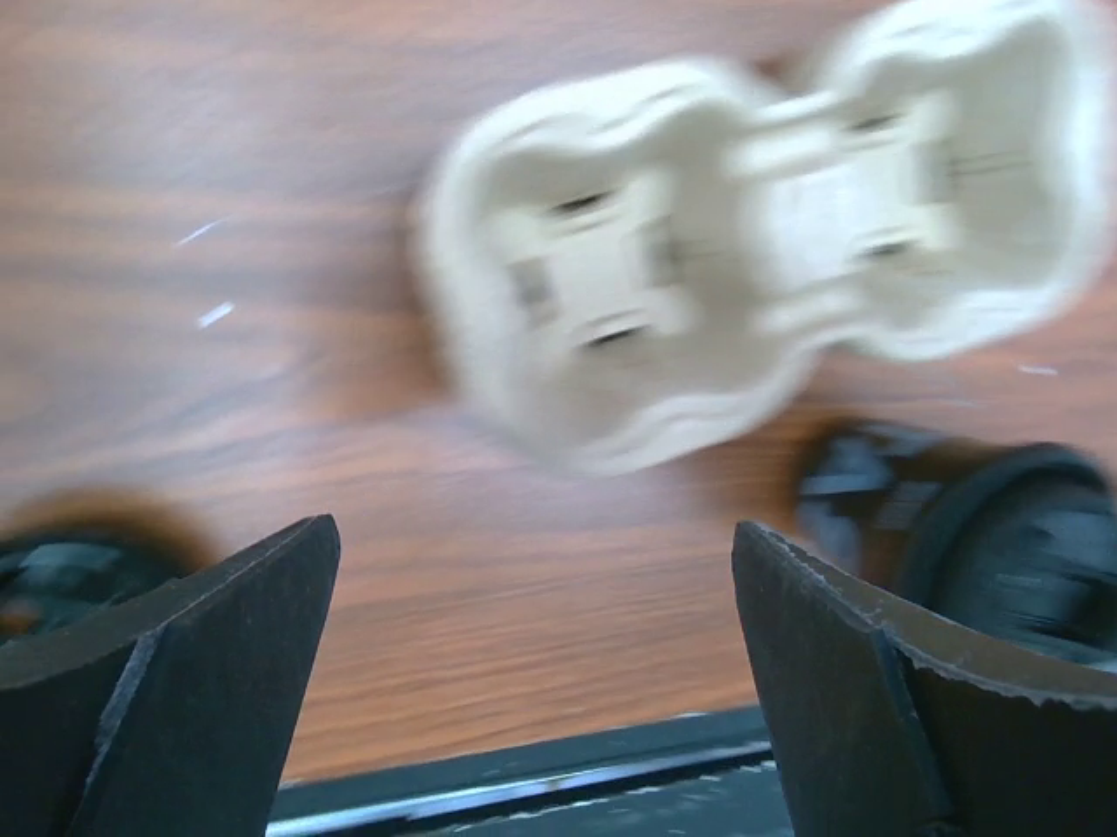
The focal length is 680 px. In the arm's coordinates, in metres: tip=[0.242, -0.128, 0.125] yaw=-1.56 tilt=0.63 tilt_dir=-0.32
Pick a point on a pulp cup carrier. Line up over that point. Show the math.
Pulp cup carrier: pixel (751, 227)
Where the gripper would land: (474, 415)
Gap right in the image ≈ 0.073 m
Gap up in the image ≈ 0.067 m
Image right, in the arm's axes = (cos(yaw), sin(yaw)) = (cos(-1.56), sin(-1.56)) = (0.011, -1.000)
Image up, in the arm's axes = (-sin(yaw), cos(yaw)) = (1.000, 0.011)
Move = gap right · image right + gap up · image up = 0.073 · (0.011, -1.000) + 0.067 · (1.000, 0.011) = (0.068, -0.072) m
Goal = tip + move = (0.242, -0.128) + (0.068, -0.072) = (0.310, -0.200) m
Distance to move = √(0.068² + (-0.072)²) = 0.099 m
Already lined up (within 0.02 m)? 0.099 ≥ 0.02, so no
